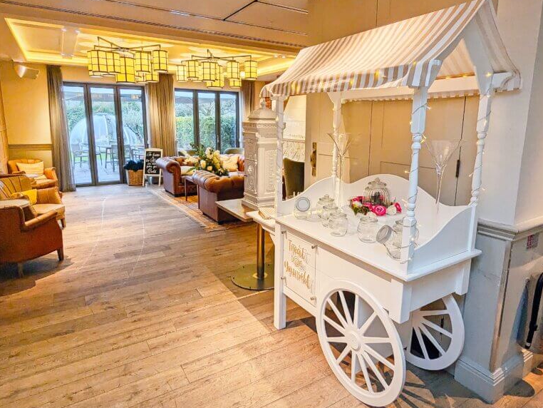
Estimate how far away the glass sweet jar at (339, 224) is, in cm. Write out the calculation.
Endpoints: (338, 209), (338, 236)
Physical size ~ 17.0 cm
Size in pixels = 236 - 209 = 27 px
Focal length ~ 340 px
Depth = focal length * physical size / size in pixels = 340 * 17.0 / 27 = 214.1 cm
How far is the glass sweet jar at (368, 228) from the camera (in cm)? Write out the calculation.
Endpoints: (369, 213), (369, 243)
Physical size ~ 17.7 cm
Size in pixels = 243 - 213 = 30 px
Depth = focal length * physical size / size in pixels = 340 * 17.7 / 30 = 200.6 cm
